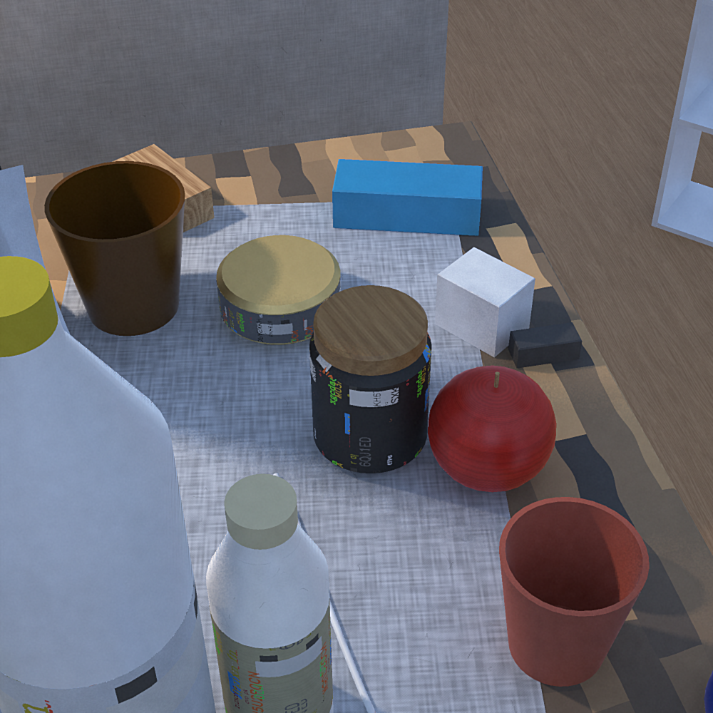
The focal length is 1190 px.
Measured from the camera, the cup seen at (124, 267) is 0.762 meters away.
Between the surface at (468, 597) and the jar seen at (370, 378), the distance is 0.132 meters.
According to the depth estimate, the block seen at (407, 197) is 0.876 meters from the camera.
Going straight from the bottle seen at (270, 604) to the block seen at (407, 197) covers 0.441 meters.
